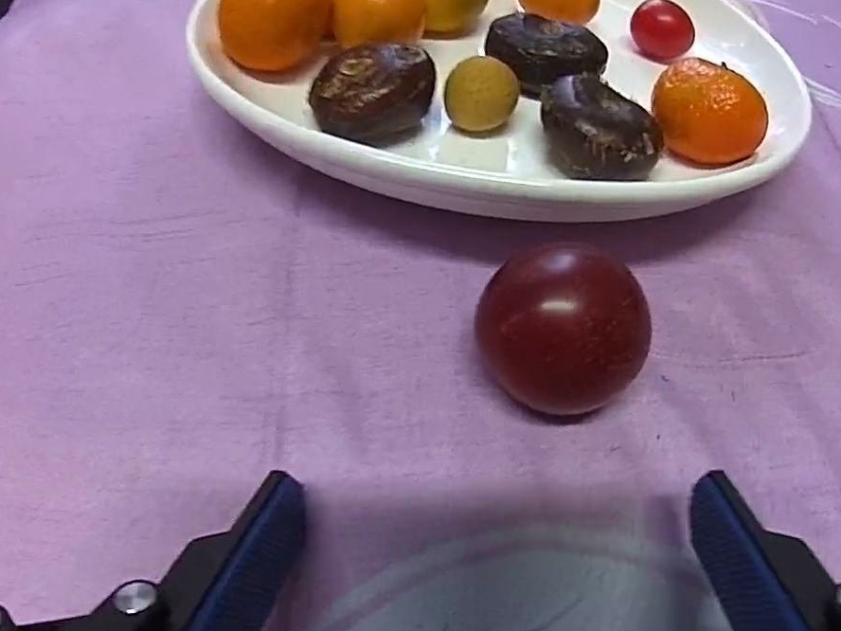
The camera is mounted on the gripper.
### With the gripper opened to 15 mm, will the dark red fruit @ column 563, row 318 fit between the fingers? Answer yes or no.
no

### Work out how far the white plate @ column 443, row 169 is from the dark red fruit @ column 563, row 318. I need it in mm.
47 mm

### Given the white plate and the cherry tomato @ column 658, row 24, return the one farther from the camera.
the cherry tomato

